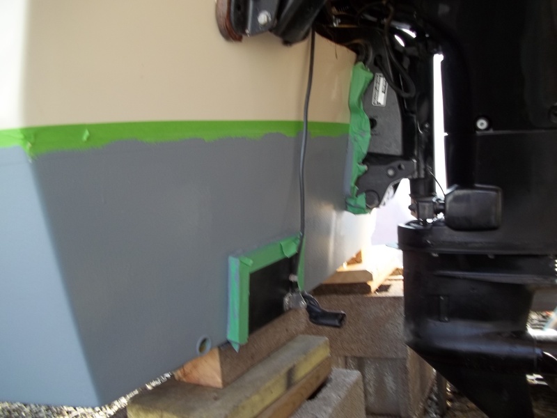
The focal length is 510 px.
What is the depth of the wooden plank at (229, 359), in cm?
126.5
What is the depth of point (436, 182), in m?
1.36
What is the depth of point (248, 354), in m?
1.22
